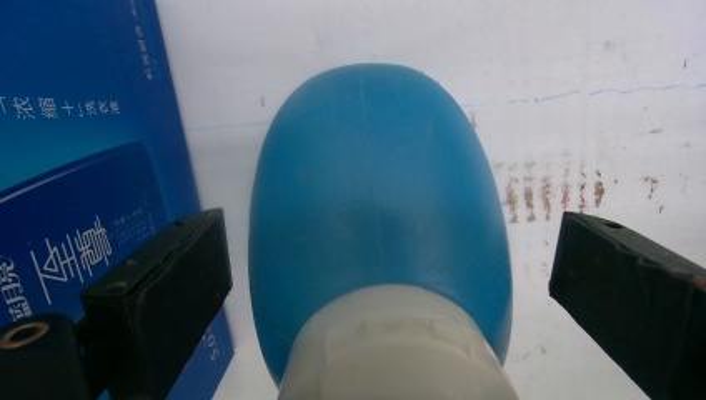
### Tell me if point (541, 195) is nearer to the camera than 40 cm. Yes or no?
Yes

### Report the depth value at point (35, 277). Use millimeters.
112 mm, roughly.

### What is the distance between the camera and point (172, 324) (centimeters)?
Somewhere near 7.1 cm.

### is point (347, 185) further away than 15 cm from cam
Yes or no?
No

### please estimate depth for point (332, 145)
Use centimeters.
Roughly 8.2 cm.

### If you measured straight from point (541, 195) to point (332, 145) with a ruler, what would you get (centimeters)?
About 19.5 cm, straight-line.

